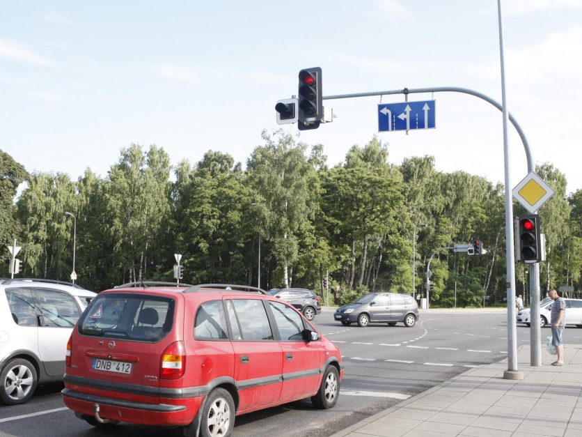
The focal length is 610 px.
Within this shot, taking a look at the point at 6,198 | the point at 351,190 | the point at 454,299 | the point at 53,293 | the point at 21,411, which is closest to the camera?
the point at 21,411

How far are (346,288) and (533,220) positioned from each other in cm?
5040

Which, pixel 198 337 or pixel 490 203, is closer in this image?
pixel 198 337

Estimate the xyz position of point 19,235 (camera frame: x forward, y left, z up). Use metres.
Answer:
(48.41, 21.67, -1.39)

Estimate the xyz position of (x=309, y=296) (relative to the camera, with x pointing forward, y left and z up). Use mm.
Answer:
(32996, -1005, -4245)

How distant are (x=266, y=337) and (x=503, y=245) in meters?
76.3

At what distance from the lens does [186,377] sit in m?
5.69

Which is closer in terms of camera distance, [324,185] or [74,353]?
[74,353]

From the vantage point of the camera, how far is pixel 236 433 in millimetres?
6722

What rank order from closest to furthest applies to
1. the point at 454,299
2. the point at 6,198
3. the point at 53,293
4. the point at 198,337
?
1. the point at 198,337
2. the point at 53,293
3. the point at 6,198
4. the point at 454,299

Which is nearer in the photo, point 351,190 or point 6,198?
point 6,198

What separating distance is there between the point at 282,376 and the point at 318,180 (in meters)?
50.8

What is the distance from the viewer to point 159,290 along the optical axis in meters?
6.23

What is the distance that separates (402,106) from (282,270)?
44826mm

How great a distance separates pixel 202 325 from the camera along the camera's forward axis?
20.0 ft

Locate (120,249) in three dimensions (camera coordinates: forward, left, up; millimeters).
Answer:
(64960, 18297, -3278)

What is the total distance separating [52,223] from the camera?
2685 inches

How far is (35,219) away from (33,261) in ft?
17.7

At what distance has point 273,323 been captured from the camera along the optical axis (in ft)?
23.5

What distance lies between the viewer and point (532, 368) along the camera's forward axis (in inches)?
487

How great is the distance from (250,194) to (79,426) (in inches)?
2057

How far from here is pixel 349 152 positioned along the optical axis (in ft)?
222

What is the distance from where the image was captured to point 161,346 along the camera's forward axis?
5.75 m
